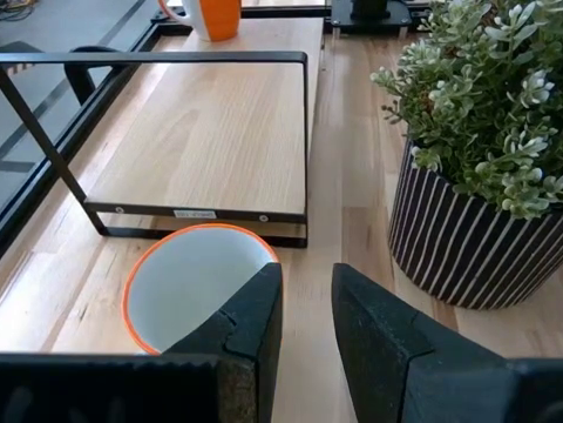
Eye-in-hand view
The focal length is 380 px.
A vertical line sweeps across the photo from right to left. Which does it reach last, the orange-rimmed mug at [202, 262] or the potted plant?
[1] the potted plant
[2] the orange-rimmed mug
2

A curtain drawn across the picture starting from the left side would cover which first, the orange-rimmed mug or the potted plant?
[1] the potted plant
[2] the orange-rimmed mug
2

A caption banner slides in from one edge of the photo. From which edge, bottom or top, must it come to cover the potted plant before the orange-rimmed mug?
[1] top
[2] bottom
1

